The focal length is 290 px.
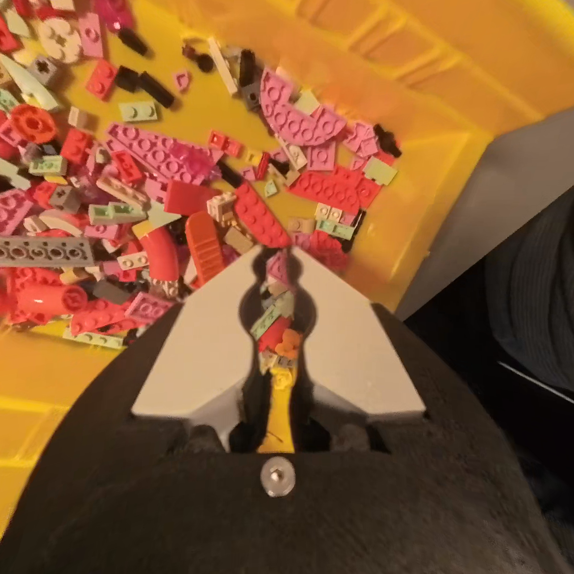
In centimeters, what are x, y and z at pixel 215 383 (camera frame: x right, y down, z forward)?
(-1.7, 2.3, 7.0)

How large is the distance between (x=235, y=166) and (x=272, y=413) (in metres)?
0.16

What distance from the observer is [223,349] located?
0.08 metres

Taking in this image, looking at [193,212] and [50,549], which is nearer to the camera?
[50,549]

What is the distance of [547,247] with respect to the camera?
0.27 metres

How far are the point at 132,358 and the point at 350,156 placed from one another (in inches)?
6.21

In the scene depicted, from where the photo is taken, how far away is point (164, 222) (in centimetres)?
15.5

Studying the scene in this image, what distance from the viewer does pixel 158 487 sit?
1.95 inches

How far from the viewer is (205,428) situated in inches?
2.44

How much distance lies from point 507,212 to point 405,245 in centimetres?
12.4

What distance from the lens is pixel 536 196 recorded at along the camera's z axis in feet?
0.72

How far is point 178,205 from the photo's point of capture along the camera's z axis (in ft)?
0.47

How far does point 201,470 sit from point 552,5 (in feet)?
0.44

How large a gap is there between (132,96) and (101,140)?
2.6cm

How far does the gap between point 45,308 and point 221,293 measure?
0.368 ft

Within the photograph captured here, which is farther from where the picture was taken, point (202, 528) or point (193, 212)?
point (193, 212)

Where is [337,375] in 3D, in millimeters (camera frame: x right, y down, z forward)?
(12, 22, 74)

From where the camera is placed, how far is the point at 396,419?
65 millimetres

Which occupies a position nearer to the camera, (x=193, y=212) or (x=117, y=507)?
(x=117, y=507)

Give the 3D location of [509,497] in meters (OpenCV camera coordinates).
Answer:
(0.039, 0.037, 0.053)

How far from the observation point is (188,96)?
0.14m
